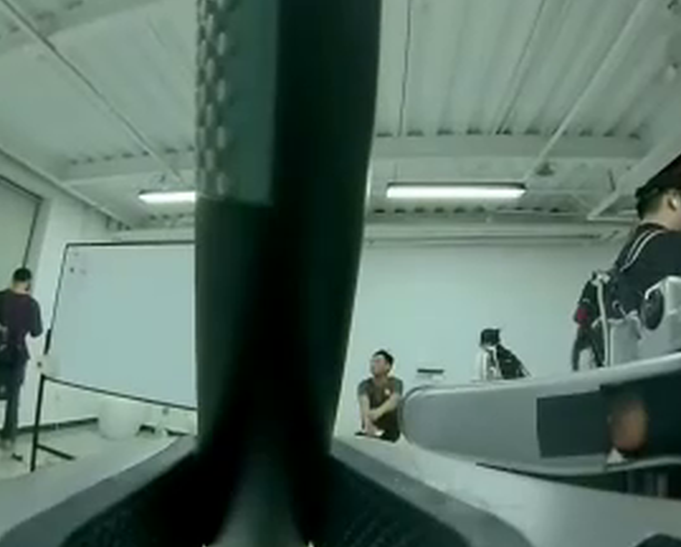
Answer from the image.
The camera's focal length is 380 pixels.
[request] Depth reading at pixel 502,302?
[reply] approximately 5.21 m
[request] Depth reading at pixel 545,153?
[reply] approximately 3.52 m
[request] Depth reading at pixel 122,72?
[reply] approximately 2.44 m
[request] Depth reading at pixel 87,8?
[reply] approximately 1.72 m
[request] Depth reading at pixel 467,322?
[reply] approximately 5.17 m
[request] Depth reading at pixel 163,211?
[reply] approximately 5.00 m
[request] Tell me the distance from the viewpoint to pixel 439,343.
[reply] approximately 5.11 m
